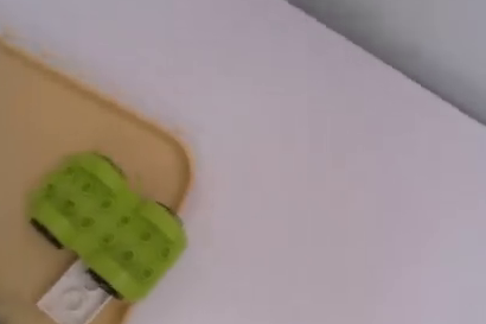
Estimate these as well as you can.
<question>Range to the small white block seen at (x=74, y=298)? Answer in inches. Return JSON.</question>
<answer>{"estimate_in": 11.5}</answer>
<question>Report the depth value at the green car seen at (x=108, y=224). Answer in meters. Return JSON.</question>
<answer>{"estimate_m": 0.285}</answer>
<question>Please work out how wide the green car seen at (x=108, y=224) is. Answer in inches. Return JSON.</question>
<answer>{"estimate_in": 2.1}</answer>
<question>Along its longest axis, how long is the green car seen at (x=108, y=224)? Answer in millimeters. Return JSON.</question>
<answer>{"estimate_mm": 98}</answer>
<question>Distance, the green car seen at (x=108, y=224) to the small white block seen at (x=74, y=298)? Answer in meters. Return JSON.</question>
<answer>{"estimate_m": 0.053}</answer>
